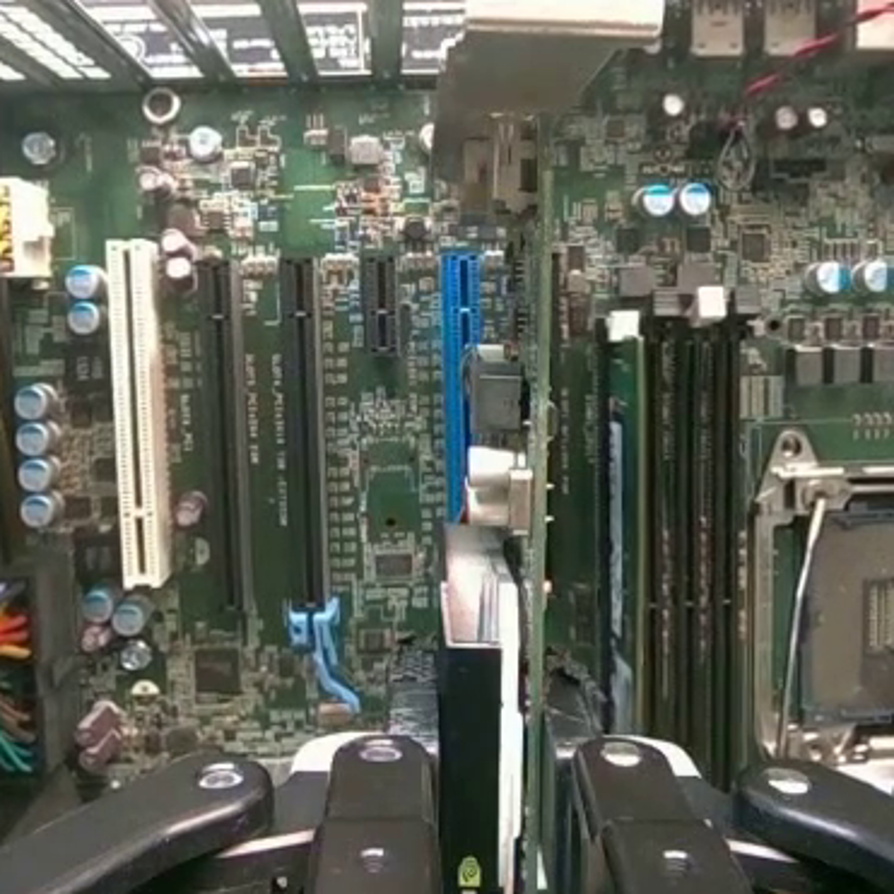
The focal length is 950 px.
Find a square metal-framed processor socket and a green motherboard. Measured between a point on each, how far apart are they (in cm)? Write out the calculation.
Square metal-framed processor socket: at (887, 615), depth ≈ 25.8 cm
Green motherboard: at (369, 548), depth ≈ 25.2 cm
Gap in the image plane ≈ 14.3 cm
Depth gap = 25.8 - 25.2 = 0.6 cm
Distance = √(gap in the image plane² + depth gap²) = √(14.3² + 0.6²) = 14.3 cm
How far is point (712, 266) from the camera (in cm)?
24.7
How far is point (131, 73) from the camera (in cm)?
22.7
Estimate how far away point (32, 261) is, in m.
0.23
